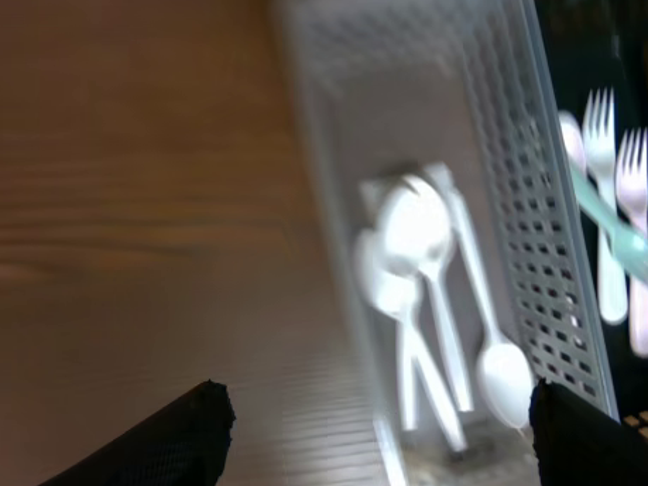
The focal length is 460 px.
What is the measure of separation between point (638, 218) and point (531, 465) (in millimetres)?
198

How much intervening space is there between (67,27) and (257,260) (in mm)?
193

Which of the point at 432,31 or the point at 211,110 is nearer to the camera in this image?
the point at 432,31

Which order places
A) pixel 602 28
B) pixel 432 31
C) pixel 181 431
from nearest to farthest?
pixel 181 431
pixel 432 31
pixel 602 28

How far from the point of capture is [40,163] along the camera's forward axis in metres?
0.317

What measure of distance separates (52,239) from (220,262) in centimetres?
10.8

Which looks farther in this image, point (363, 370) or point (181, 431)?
point (363, 370)

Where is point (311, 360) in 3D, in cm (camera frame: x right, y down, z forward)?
(-0.8, 8.2, 32.2)

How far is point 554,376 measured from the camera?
28.6 cm

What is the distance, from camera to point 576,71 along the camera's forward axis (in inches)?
12.19

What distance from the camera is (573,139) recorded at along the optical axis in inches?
12.12

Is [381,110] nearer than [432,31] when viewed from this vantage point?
No

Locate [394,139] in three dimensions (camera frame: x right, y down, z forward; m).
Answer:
(0.049, -0.072, 0.315)

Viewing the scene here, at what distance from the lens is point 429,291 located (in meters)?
0.315

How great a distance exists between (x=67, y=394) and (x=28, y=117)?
0.598ft

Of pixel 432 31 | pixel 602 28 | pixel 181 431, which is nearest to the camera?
pixel 181 431

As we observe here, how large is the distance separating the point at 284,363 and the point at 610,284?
0.240 metres

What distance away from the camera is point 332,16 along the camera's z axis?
233 millimetres

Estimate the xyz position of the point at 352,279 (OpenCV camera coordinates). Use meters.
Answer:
(0.020, 0.025, 0.319)

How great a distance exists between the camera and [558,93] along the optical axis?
0.311 m

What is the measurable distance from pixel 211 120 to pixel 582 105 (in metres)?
0.261

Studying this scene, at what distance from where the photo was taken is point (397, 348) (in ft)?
1.053

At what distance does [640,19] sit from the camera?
28.4 centimetres
